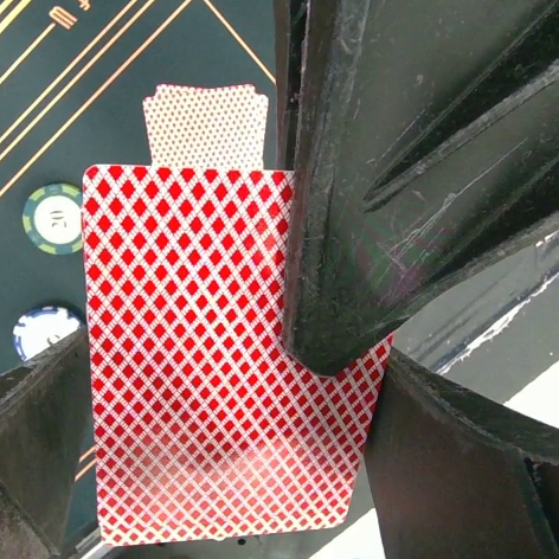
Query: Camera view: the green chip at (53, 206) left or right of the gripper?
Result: Left
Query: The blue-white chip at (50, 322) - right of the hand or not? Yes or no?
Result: No
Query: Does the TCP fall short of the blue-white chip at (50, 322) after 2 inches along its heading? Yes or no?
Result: Yes
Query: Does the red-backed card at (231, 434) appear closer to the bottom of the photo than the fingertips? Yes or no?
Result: Yes
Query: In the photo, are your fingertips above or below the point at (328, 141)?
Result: Below
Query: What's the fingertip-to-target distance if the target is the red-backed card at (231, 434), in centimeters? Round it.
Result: 4 centimeters
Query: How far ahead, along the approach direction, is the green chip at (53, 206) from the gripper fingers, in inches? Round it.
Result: 5 inches
